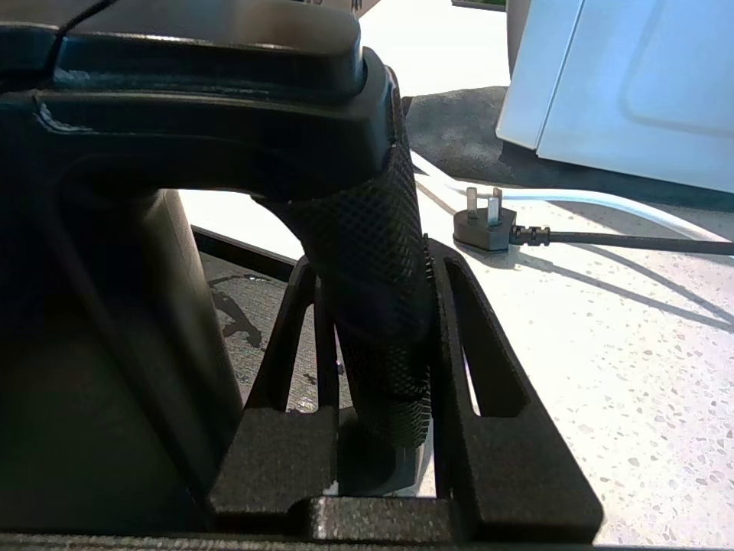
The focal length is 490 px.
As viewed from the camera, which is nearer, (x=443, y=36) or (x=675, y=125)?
(x=675, y=125)

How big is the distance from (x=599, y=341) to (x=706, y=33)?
0.185m

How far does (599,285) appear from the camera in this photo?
1.010 feet

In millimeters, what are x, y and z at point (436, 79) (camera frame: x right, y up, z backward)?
(71, 200, -509)

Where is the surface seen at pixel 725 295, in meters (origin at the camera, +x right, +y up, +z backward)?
(0.216, -0.012, -0.306)

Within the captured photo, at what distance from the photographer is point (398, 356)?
10.6cm

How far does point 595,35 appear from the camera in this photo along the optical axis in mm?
307

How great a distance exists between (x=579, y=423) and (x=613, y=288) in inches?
4.02

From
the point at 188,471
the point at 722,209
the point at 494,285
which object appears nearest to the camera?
the point at 188,471

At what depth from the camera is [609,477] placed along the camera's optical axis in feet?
0.732

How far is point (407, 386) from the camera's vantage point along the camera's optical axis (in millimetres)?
113

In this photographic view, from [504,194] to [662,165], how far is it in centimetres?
11.3

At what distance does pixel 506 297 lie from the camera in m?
0.297

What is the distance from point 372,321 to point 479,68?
0.501 meters

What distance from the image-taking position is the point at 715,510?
0.710 feet

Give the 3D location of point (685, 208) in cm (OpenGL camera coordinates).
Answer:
(22.4, 4.7, -35.7)

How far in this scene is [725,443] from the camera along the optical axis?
0.239m

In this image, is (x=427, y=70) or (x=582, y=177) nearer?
(x=582, y=177)

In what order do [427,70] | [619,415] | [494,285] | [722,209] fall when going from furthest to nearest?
1. [427,70]
2. [722,209]
3. [494,285]
4. [619,415]

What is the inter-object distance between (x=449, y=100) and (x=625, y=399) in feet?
0.853

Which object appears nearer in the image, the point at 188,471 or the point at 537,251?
the point at 188,471

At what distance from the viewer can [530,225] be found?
0.340m

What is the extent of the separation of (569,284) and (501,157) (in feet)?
0.407
